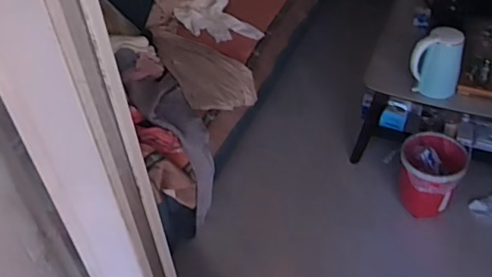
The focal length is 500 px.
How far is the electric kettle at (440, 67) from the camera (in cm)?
188.0
